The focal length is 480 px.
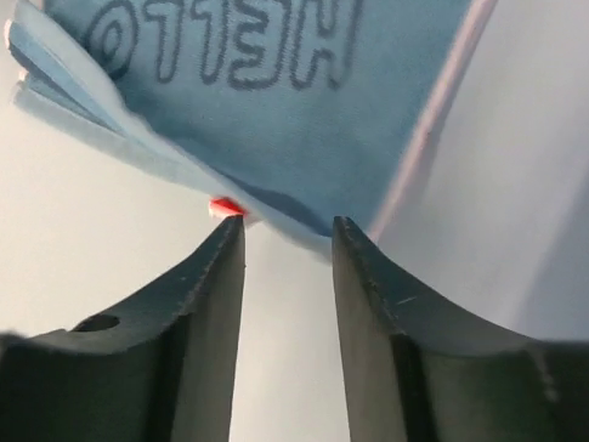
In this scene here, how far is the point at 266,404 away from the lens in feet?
0.815

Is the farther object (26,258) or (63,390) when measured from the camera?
(26,258)

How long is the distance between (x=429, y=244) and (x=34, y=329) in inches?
9.87

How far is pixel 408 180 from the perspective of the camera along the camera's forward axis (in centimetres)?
23.6

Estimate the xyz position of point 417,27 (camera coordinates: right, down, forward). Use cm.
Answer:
(5.9, -9.5, 23.3)

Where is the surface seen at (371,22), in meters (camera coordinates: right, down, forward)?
(0.037, -0.098, 0.235)

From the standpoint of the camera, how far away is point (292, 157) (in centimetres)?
24.3

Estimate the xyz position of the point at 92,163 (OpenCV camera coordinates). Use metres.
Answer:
(-0.129, -0.037, 0.301)

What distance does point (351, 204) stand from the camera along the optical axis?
0.237 m

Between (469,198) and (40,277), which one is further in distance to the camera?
(40,277)

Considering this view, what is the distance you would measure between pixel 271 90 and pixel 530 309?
163 mm

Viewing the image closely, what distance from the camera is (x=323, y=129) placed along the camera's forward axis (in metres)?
0.240

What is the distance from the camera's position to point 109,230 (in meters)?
0.293

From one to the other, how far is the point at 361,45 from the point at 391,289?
0.177m

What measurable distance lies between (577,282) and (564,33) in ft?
0.380

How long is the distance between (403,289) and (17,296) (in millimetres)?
303

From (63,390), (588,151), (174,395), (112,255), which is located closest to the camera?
(63,390)

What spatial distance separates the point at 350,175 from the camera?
0.781 feet

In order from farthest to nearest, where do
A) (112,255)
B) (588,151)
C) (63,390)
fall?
(112,255)
(588,151)
(63,390)

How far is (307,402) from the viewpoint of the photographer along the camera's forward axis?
242 mm

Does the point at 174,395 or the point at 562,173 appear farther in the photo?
the point at 562,173

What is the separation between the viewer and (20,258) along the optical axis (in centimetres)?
31.5

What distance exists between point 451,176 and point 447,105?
0.035 m
